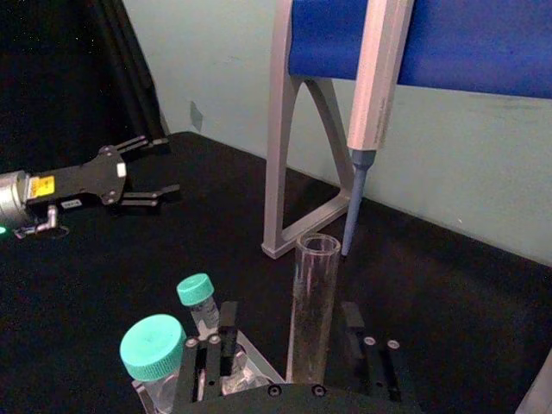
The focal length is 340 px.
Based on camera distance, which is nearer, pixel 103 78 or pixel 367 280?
pixel 367 280

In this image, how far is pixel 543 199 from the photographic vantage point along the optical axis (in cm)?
31.9

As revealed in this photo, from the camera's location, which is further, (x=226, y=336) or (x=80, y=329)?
(x=80, y=329)

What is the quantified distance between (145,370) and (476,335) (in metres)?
0.27

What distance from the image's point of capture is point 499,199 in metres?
0.35

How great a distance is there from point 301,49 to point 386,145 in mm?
180

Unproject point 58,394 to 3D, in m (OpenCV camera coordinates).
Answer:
(-0.188, 0.163, 0.293)

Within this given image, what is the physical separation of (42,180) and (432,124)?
0.42m

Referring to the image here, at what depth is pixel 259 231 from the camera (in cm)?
46.0

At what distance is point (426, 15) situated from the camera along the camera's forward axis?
0.22 metres

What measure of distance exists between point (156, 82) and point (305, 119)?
0.55 m

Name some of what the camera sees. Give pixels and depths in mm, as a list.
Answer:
- test tube (312,311): 148 mm

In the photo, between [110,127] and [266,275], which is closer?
[266,275]

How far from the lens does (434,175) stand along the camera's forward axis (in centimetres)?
39.6

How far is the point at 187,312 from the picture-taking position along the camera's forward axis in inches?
13.95

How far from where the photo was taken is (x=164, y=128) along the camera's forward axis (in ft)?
3.29

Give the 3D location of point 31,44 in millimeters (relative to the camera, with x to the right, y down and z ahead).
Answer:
(-552, -371, 767)

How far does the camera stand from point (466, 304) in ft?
1.03
